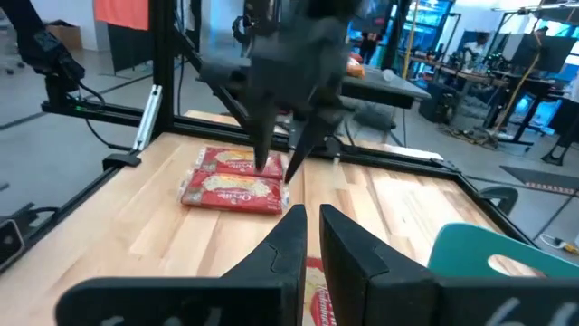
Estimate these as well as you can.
Operator: how about point (491, 86), is it farther than 30 ft from the camera
True or false?
Robot: False
Operator: Work out how far point (471, 148) is from point (572, 169). [feet] No need to be exact.
Robot: distance from point (471, 148) to point (572, 169) is roughly 4 ft
Operator: depth of point (432, 253)
[feet] No need to be exact.
Robot: The distance from the camera to point (432, 253) is 1 ft.
